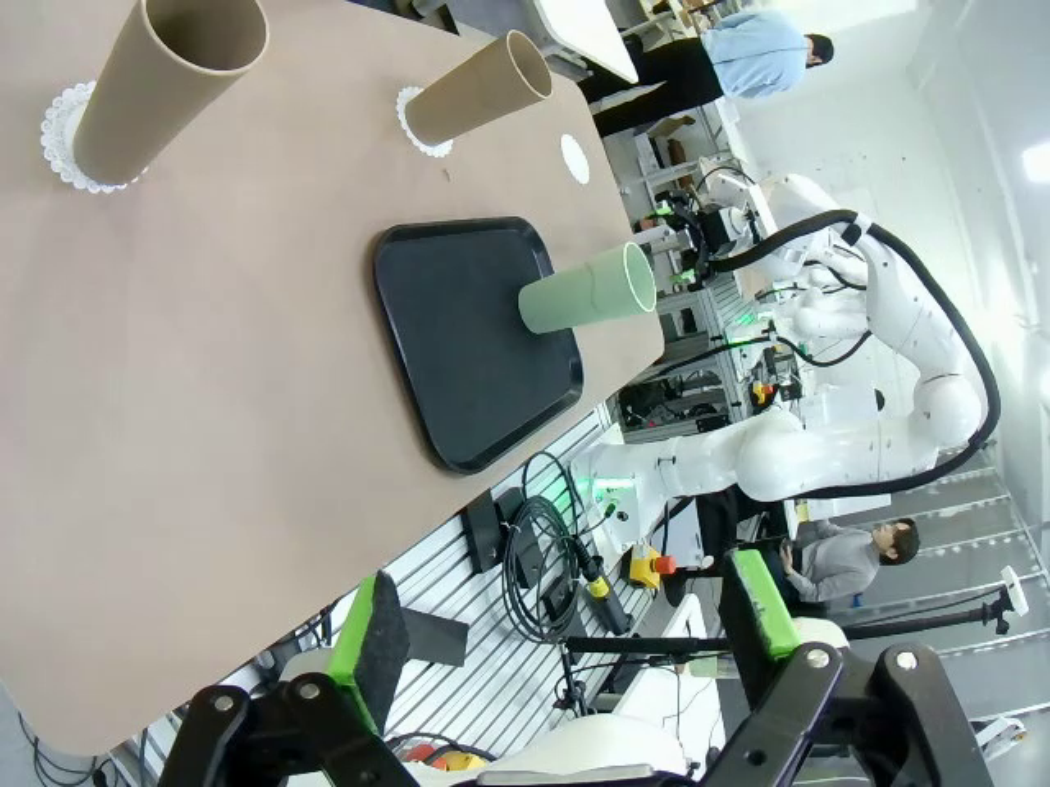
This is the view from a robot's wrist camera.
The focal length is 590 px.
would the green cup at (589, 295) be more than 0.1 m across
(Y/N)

N

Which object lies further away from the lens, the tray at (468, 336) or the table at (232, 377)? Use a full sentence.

Depth comparison of the tray at (468, 336) and the table at (232, 377): the farther is the tray.

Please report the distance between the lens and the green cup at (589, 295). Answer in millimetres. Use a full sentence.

Measured from the camera, the green cup at (589, 295) is 697 mm away.

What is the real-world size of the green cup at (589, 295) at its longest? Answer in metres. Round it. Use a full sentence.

Judging from the image, the green cup at (589, 295) is about 0.17 m long.

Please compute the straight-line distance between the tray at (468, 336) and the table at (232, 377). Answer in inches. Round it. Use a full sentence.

In the real scene, the tray at (468, 336) and the table at (232, 377) are separated by 12 in, point to point.

